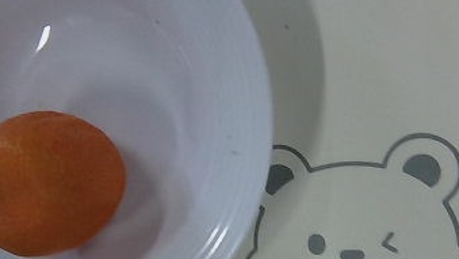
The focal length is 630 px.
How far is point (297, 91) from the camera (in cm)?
31.0
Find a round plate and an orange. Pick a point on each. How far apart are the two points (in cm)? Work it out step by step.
Round plate: at (72, 4), depth ≈ 34.1 cm
Orange: at (45, 174), depth ≈ 29.1 cm
Offset in the image plane ≈ 9.2 cm
Depth offset = 34.1 - 29.1 = 5.0 cm
Distance = √(offset in the image plane² + depth offset²) = √(9.2² + 5.0²) = 10.5 cm
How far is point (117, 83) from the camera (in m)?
0.33
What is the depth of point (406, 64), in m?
0.29
